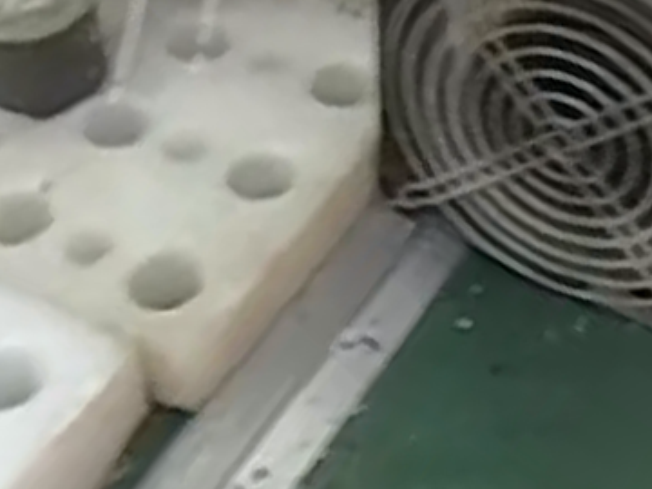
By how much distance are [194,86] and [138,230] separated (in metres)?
0.088

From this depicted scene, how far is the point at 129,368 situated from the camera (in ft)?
1.544

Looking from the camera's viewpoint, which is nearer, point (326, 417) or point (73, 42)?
point (326, 417)

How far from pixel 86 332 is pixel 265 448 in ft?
0.236

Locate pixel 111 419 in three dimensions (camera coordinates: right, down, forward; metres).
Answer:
(-0.070, 0.057, 0.466)

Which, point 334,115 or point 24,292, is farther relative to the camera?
point 334,115

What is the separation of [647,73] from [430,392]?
0.138 m

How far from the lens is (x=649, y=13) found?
0.419m

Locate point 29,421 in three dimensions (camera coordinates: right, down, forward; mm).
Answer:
(-95, 56, 454)

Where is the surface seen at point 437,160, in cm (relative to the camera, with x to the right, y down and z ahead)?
(4.0, -3.0, 50.8)

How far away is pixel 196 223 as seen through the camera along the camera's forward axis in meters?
0.520

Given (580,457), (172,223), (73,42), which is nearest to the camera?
(580,457)

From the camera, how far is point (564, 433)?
0.482 m

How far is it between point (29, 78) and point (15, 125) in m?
0.025

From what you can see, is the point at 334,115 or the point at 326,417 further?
the point at 334,115

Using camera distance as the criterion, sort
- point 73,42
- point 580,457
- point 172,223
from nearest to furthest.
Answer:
point 580,457 → point 172,223 → point 73,42

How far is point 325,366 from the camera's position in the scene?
502mm

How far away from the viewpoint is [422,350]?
51.0 cm

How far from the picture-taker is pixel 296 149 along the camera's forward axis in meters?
0.544

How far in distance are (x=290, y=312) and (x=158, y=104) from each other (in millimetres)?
119

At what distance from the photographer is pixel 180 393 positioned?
491 millimetres

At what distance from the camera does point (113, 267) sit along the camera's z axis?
507 mm

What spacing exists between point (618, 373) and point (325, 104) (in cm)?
15.6
